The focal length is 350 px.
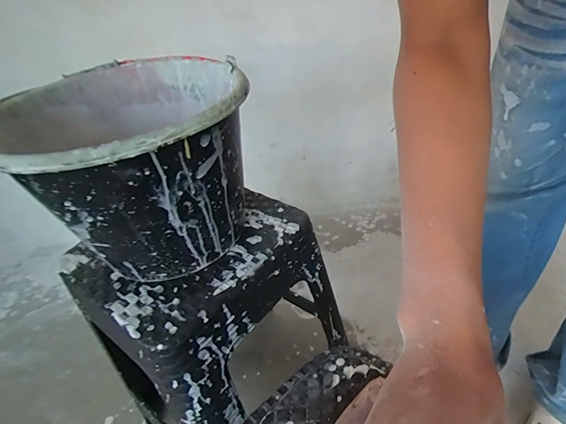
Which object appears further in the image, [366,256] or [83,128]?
[366,256]

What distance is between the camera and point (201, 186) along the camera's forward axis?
39.2 cm

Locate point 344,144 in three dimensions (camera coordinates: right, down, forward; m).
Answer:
(0.194, -0.210, 1.072)

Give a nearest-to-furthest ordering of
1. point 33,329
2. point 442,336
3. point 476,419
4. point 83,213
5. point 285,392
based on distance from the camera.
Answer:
1. point 476,419
2. point 442,336
3. point 285,392
4. point 83,213
5. point 33,329

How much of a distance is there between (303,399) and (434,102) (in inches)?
11.16

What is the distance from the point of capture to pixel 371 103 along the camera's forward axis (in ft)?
3.512

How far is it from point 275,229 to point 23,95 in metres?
0.318

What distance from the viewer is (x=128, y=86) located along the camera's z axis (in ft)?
1.748

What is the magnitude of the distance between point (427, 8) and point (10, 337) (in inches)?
51.20

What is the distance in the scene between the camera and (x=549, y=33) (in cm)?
37.8

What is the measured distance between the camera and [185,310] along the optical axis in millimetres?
421

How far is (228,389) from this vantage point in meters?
0.464

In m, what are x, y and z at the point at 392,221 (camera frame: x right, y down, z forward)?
(0.373, 0.032, 1.147)

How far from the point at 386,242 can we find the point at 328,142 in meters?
0.372

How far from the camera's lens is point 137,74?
51.6 centimetres

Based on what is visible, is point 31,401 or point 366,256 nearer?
point 31,401

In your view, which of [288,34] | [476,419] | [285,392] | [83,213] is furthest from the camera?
[288,34]

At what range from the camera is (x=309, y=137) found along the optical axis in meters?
1.003

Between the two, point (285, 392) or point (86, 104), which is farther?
point (86, 104)

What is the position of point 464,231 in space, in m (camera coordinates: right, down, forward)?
(0.131, 0.014, 0.237)

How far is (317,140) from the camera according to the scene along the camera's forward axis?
1.026 metres

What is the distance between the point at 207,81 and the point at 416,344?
0.441m

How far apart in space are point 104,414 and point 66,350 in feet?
0.846
